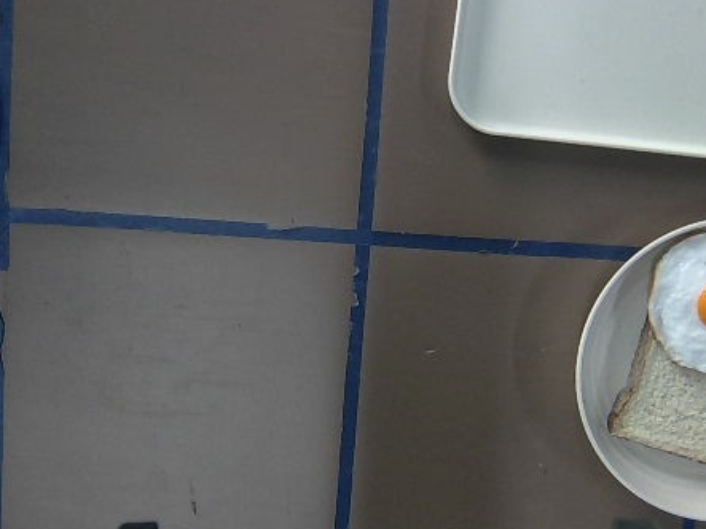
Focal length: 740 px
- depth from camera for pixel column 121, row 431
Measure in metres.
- 0.497 m
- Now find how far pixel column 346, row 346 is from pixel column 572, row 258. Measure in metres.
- 0.161 m
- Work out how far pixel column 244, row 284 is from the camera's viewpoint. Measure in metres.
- 0.491 m
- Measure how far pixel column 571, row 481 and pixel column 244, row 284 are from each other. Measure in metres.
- 0.261 m
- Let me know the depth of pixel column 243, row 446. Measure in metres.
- 0.501 m
